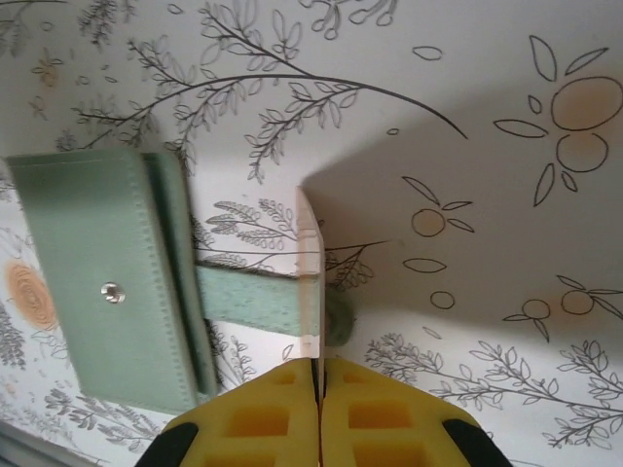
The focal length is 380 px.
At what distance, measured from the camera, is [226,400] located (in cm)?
7.0

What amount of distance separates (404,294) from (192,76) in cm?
9.3

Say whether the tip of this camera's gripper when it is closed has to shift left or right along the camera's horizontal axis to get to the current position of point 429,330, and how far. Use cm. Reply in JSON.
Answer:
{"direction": "right", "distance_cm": 3.3}

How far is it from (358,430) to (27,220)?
153 mm

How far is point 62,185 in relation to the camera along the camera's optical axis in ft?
0.441

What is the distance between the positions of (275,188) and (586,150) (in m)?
0.080

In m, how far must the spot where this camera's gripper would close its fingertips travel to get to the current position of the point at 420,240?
0.045

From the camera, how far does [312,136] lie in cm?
10.8

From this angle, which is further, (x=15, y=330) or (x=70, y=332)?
(x=15, y=330)

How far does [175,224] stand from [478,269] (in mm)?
98

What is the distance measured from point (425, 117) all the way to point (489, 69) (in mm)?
17

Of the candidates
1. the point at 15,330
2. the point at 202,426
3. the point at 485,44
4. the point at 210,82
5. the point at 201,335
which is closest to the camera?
the point at 202,426

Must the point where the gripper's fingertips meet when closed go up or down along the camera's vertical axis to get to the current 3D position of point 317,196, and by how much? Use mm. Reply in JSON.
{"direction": "up", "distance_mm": 47}

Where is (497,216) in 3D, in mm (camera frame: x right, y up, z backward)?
(45, 4, -94)

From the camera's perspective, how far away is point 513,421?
109 millimetres

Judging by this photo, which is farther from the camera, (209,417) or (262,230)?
(262,230)

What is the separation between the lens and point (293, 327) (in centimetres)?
13.2

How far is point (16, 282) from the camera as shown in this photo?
207 millimetres

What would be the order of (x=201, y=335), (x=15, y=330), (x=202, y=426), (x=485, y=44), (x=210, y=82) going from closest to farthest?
(x=202, y=426) → (x=485, y=44) → (x=210, y=82) → (x=201, y=335) → (x=15, y=330)

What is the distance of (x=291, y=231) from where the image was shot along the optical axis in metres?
0.121

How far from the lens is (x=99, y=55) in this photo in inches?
5.18

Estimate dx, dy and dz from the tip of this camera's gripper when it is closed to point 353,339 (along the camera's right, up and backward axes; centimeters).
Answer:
(1.2, 0.1, -3.0)

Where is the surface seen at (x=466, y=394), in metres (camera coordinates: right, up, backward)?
(0.045, -0.048, -0.112)

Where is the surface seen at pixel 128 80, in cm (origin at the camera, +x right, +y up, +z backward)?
(-6.4, 5.3, -12.9)

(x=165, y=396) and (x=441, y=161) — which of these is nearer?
(x=441, y=161)

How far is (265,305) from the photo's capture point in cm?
13.4

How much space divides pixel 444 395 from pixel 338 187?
71 mm
